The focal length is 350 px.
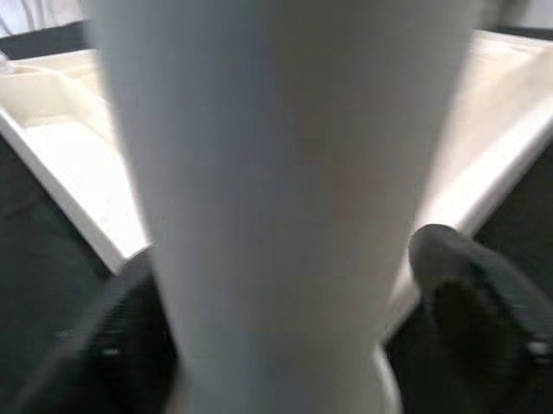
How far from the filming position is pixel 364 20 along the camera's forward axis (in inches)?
1.40

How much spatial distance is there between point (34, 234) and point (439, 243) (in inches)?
7.33

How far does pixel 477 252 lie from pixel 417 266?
22 mm

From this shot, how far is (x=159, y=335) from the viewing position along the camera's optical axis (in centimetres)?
6.6

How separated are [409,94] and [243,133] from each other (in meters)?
0.022

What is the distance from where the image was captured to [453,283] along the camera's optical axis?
0.248ft

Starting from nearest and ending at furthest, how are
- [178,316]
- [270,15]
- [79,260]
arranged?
[270,15]
[178,316]
[79,260]

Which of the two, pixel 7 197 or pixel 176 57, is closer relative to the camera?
pixel 176 57

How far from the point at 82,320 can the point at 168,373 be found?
0.020 metres

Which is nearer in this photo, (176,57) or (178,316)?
(176,57)

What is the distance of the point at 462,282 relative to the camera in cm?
7.2

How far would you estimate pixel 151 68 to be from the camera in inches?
1.72

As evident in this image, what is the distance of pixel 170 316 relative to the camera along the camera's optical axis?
6.7cm

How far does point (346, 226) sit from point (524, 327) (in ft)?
0.116

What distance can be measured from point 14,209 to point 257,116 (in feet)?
0.675

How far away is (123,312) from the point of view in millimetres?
62

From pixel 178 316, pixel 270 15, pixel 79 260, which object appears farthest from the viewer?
pixel 79 260

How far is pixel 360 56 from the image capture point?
0.124 ft

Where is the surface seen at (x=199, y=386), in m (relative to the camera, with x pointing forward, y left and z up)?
(0.069, 0.015, -0.036)

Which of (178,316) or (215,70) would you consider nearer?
(215,70)

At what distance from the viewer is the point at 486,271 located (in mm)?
66

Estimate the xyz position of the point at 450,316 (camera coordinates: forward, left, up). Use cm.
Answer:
(7.7, -3.8, -2.5)

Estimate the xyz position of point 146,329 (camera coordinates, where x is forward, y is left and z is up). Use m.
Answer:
(0.064, 0.024, -0.023)
